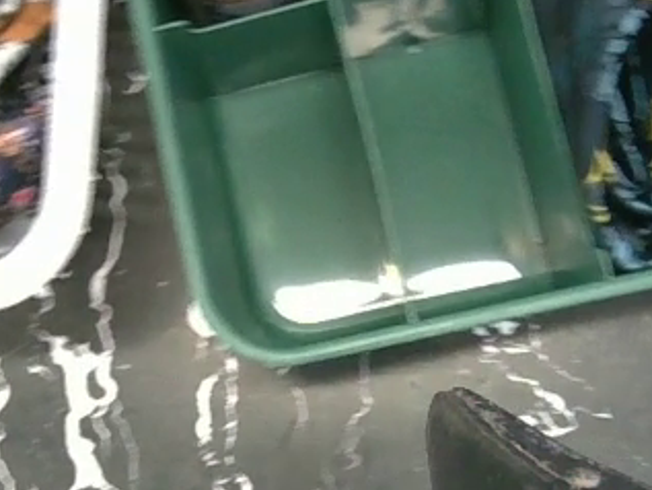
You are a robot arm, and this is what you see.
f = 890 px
**Question:** How much further away from here is the green tray @ (x=416, y=151) than the spot at (x=556, y=136) in cm? Roughly is fine. Spell it out.
**Answer:** Six centimetres

**Question:** I want to know how far the spot at (x=506, y=62) is from the camera. (Unit: cm) Roughly is fine. Spell it out.
**Answer:** Thirty-five centimetres

**Question:** distance from the spot at (x=134, y=466) to the green tray @ (x=416, y=151) in cm? Roughly is fine. Spell it out.
**Answer:** Seventeen centimetres

